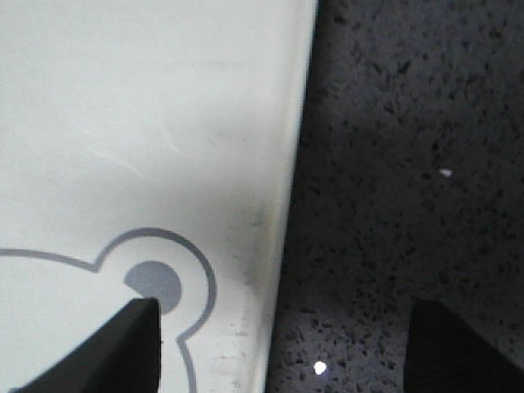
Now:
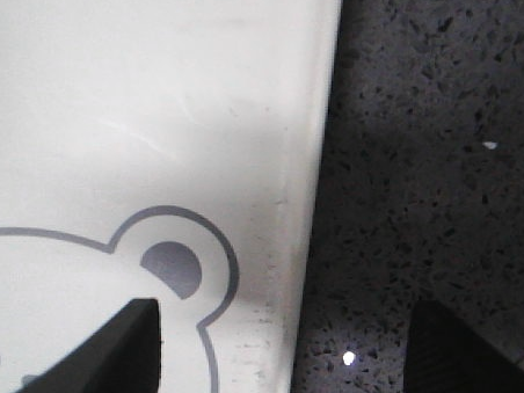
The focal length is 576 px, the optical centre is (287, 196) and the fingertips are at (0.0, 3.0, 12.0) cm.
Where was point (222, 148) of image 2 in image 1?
[202, 175]
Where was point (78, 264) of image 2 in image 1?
[65, 283]
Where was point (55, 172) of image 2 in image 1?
[44, 197]
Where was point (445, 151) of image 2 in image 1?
[406, 177]
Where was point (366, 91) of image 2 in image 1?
[335, 124]
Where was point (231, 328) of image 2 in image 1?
[209, 341]
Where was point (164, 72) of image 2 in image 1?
[150, 106]
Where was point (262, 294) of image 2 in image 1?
[238, 309]
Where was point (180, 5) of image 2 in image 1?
[167, 48]
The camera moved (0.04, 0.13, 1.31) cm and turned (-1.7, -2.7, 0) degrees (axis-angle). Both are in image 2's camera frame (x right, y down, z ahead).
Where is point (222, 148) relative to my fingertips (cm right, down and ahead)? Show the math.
Match in image 1: (202, 175)
Lens distortion: small
Without the rotation = (202, 175) rotated by (1.7, 2.7, 0) degrees = (229, 158)
Disparity in y = 158 − 148 = 10 px
Pixels from centre = 158 − 196 = -38 px
Depth = (focal length × move down − pixels from centre × move ahead) / disparity = (576 × 0.13 − (-38) × 1.31) / 10 = (74.88 − (-49.78)) / 10 = 124.66 / 10 = 12.5 cm
Right of the camera = (x − centre x) × depth / focal length = (222 − 287) × 12.5 / 576 = -1.4 cm
Down from the camera = (y − centre y) × depth / focal length = (148 − 196) × 12.5 / 576 = -1.0 cm
From the fingertips = (right, down, depth) − fingertips = (-1.4, -1.0, 12.5) − (0.0, 3.0, 12.0) = (-1.4, -4.0, 0.5) cm
If I closed now, would that point be between the fingertips? no
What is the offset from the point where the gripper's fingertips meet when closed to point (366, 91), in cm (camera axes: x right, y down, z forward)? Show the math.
Match in image 1: (335, 124)
Lens distortion: small
Without the rotation = (335, 124) rotated by (1.7, 2.7, 0) degrees = (363, 106)
Disparity in y = 106 − 91 = 15 px
Pixels from centre = 106 − 196 = -90 px
Depth = (focal length × move down − pixels from centre × move ahead) / disparity = (576 × 0.13 − (-90) × 1.31) / 15 = (74.88 − (-117.9)) / 15 = 192.78 / 15 = 12.9 cm
Right of the camera = (x − centre x) × depth / focal length = (366 − 287) × 12.9 / 576 = 1.8 cm
Down from the camera = (y − centre y) × depth / focal length = (91 − 196) × 12.9 / 576 = -2.4 cm
From the fingertips = (right, down, depth) − fingertips = (1.8, -2.4, 12.9) − (0.0, 3.0, 12.0) = (1.8, -5.4, 0.9) cm
If I closed now, would that point be between the fingertips? no
